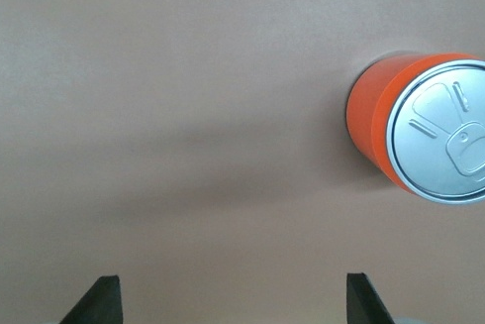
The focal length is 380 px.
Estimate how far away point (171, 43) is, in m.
0.61
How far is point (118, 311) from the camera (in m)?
0.15
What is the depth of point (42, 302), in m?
0.72
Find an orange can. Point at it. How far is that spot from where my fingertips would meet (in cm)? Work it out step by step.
Where the fingertips would meet: pixel (234, 279), depth ≈ 16.4 cm
Orange can: pixel (445, 121), depth ≈ 41.8 cm
Forward = object depth − fingertip depth = 41.8 − 16.4 = 25.4 cm
Right of the fingertips ≈ 21.5 cm
Down from the fingertips ≈ -8.0 cm
Straight-line distance = √(forward² + right² + down²) = √(25.4² + 21.5² + (-8.0)²) = 34.2 cm
